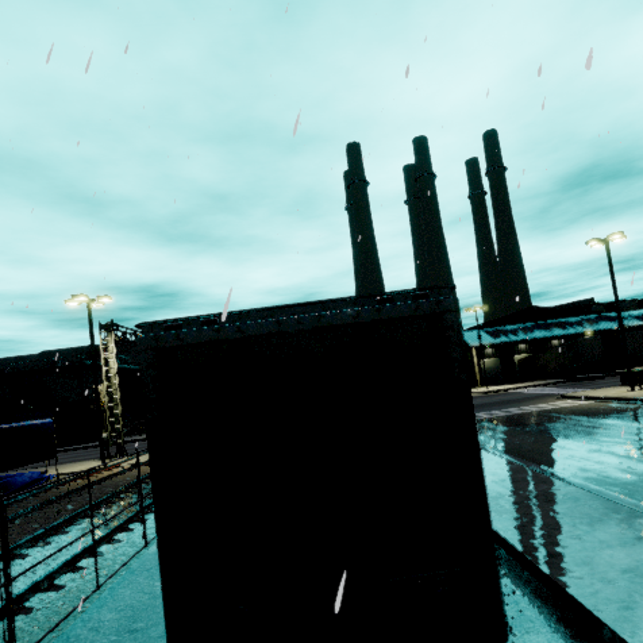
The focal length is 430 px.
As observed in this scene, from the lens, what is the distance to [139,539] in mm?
9958

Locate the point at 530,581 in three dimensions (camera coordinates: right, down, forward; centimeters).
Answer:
(319, 399, 610)

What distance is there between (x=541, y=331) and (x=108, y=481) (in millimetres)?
54253

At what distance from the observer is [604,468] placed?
425 inches

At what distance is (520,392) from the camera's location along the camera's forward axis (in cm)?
4079

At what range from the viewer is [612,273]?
2694 cm

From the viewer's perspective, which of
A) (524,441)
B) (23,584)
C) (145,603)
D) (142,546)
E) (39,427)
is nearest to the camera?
(145,603)

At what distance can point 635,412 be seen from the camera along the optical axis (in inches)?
749

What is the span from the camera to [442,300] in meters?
3.49

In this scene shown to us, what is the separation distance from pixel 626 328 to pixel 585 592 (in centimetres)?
6929

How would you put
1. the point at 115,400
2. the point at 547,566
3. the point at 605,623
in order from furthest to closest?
the point at 115,400
the point at 547,566
the point at 605,623

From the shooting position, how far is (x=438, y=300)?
3.49 meters

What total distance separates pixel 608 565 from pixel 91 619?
25.5 feet

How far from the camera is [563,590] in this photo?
4.97 metres

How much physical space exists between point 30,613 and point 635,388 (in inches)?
1291

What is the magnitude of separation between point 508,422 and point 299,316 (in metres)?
21.6

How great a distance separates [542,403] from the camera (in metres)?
28.5

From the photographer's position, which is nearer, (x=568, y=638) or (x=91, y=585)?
(x=568, y=638)

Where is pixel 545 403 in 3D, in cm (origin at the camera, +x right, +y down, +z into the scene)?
(1541, 574, 2830)

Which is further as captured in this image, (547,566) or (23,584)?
(23,584)

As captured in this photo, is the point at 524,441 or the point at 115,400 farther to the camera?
the point at 115,400

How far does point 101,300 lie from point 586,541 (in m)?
27.3

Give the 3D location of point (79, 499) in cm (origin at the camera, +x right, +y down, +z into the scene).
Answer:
(-878, 657, 1602)
